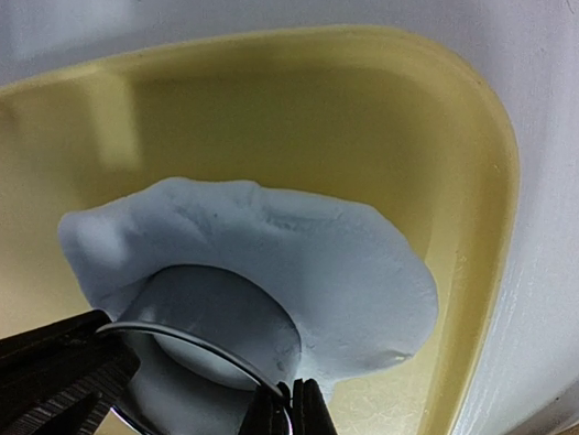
Input: The point at [6, 355] is how far from the camera in millimeters? Use a full sentence.
Output: The distance between the lens and the point at [6, 355] is 71 millimeters.
Input: Who is nearer to the camera, the point at [3, 245] or the point at [200, 180]? Use a full sentence.
Output: Between the point at [3, 245] and the point at [200, 180], the one more in the foreground is the point at [200, 180].
Input: distance camera the point at [430, 276]
Report lengths in millimeters. Use a full sentence.
Output: The distance between the camera and the point at [430, 276] comes out to 83 millimeters.
Input: Camera distance of the point at [123, 2] in millimeters? Use a full sentence.
Output: The point at [123, 2] sits 79 millimeters from the camera.
Input: Measure how far the point at [96, 354] and the point at [3, 245] are from each other. Report lengths in millimeters. Use a full sentence.
Output: Going straight from the point at [96, 354] to the point at [3, 245] covers 84 millimeters.
Input: Could you work out the distance between the point at [123, 2] and the point at [205, 303] in millimeters? Use a full sentence.
Output: The point at [205, 303] lies at a distance from the point at [123, 2] of about 78 millimeters.
